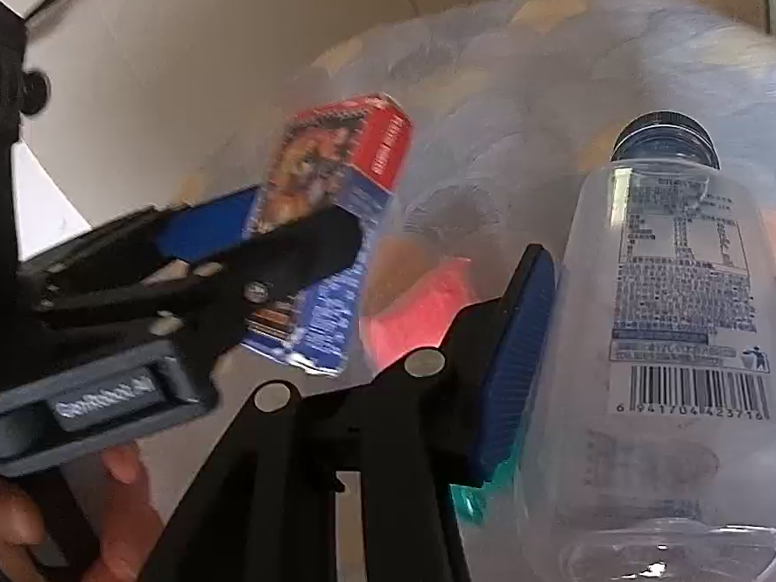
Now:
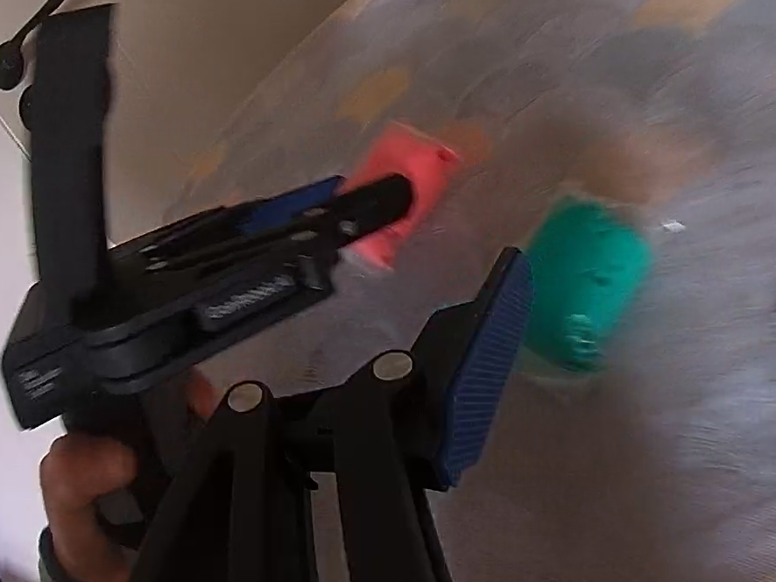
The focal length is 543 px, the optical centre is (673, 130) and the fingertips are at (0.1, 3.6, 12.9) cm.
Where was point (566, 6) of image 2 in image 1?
[521, 125]
